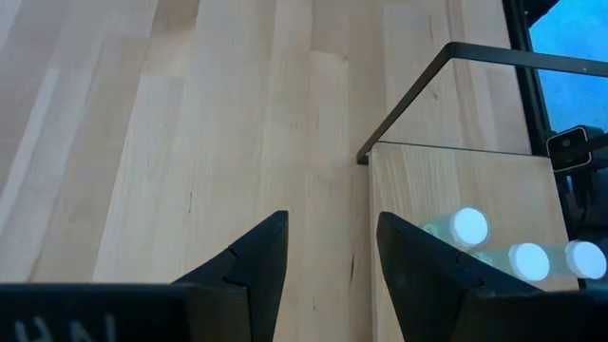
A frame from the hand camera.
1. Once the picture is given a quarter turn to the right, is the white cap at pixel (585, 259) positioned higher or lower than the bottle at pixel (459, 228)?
lower
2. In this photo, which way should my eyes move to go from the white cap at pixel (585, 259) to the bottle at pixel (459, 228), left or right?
left
